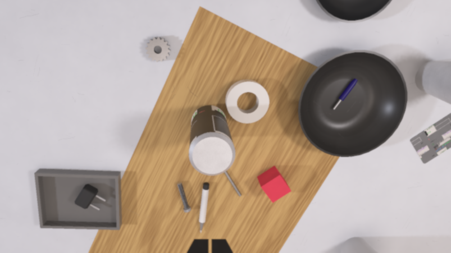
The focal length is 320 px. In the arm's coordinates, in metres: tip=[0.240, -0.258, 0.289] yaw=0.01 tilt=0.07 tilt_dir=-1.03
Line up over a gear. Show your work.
Gear: at (153, 51)
Where the gripper would land: (201, 81)
Offset right in the picture ~ -0.068 m
Offset up in the picture ~ 0.044 m
Picture right, in the arm's axes = (cos(yaw), sin(yaw)) = (cos(0.01), sin(0.01)) = (1.000, 0.010)
Picture up, in the arm's axes = (-sin(yaw), cos(yaw)) = (-0.010, 1.000)
Move = offset right * picture right + offset up * picture up = -0.068 * (1.000, 0.010) + 0.044 * (-0.010, 1.000) = (-0.068, 0.043) m
New position = tip + move = (0.240, -0.258) + (-0.068, 0.043) = (0.172, -0.215) m
Length of the move = sqrt((-0.068)**2 + 0.043**2) = 0.080 m
Already lined up (within 0.02 m)? 0.080 >= 0.02, so no
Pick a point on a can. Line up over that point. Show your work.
Can: at (210, 141)
Where the gripper would land: (201, 81)
Offset right in the picture ~ 0.009 m
Offset up in the picture ~ -0.044 m
Picture right, in the arm's axes = (cos(yaw), sin(yaw)) = (cos(0.01), sin(0.01)) = (1.000, 0.010)
Picture up, in the arm's axes = (-sin(yaw), cos(yaw)) = (-0.010, 1.000)
Move = offset right * picture right + offset up * picture up = 0.009 * (1.000, 0.010) + (-0.044) * (-0.010, 1.000) = (0.009, -0.044) m
New position = tip + move = (0.240, -0.258) + (0.009, -0.044) = (0.249, -0.302) m
Length of the move = sqrt(0.009**2 + (-0.044)**2) = 0.045 m
Already lined up (within 0.02 m)? 0.045 >= 0.02, so no
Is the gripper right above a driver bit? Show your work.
Driver bit: at (232, 183)
Where the gripper would land: (201, 81)
Offset right in the picture ~ 0.049 m
Offset up in the picture ~ -0.166 m
Picture right, in the arm's axes = (cos(yaw), sin(yaw)) = (cos(0.01), sin(0.01)) = (1.000, 0.010)
Picture up, in the arm's axes = (-sin(yaw), cos(yaw)) = (-0.010, 1.000)
Move = offset right * picture right + offset up * picture up = 0.049 * (1.000, 0.010) + (-0.166) * (-0.010, 1.000) = (0.051, -0.166) m
New position = tip + move = (0.240, -0.258) + (0.051, -0.166) = (0.291, -0.424) m
Length of the move = sqrt(0.051**2 + (-0.166)**2) = 0.174 m
Lined up (within 0.02 m)? 0.174 >= 0.02, so no
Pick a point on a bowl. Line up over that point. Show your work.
Bowl: at (359, 107)
Where the gripper would land: (201, 81)
Offset right in the picture ~ 0.241 m
Offset up in the picture ~ -0.040 m
Picture right, in the arm's axes = (cos(yaw), sin(yaw)) = (cos(0.01), sin(0.01)) = (1.000, 0.010)
Picture up, in the arm's axes = (-sin(yaw), cos(yaw)) = (-0.010, 1.000)
Move = offset right * picture right + offset up * picture up = 0.241 * (1.000, 0.010) + (-0.040) * (-0.010, 1.000) = (0.241, -0.038) m
New position = tip + move = (0.240, -0.258) + (0.241, -0.038) = (0.481, -0.296) m
Length of the move = sqrt(0.241**2 + (-0.038)**2) = 0.244 m
Already lined up (within 0.02 m)? 0.244 >= 0.02, so no
